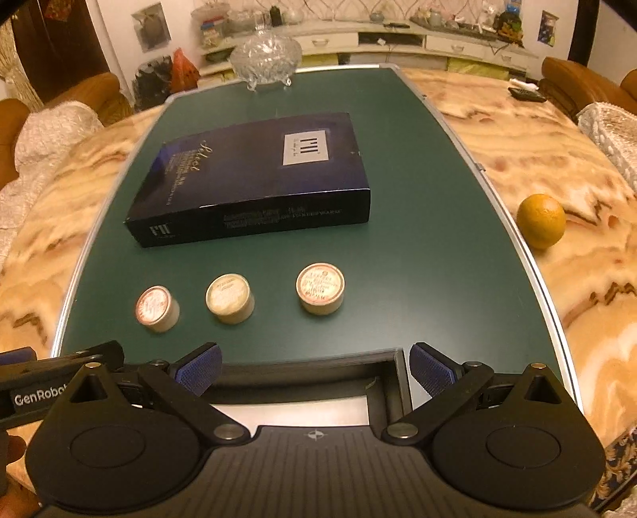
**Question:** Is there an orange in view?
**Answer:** Yes.

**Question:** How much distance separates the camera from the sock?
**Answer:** I can't tell, because I don't see any sock.

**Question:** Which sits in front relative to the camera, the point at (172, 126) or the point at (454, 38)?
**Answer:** The point at (172, 126) is nearer the lens.

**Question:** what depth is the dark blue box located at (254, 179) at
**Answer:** 303 mm or so.

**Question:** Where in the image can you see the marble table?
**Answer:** (537, 151)

